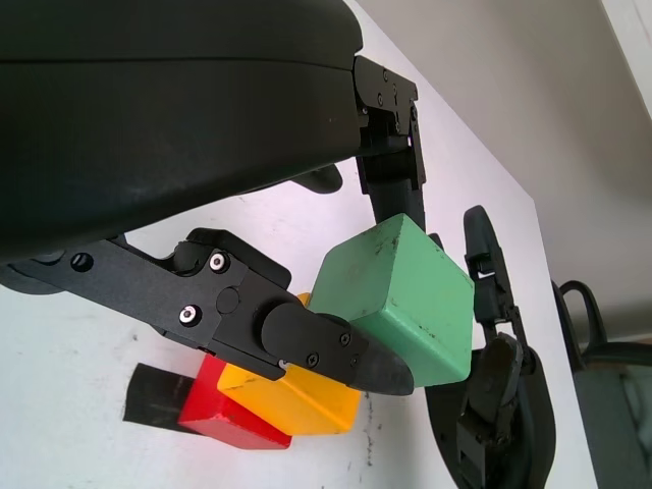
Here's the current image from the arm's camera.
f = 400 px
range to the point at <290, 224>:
12.6 inches.
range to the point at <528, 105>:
27.0 inches.
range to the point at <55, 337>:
7.3 inches.
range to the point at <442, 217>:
21.2 inches.
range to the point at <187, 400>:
8.5 inches.
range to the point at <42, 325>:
7.2 inches.
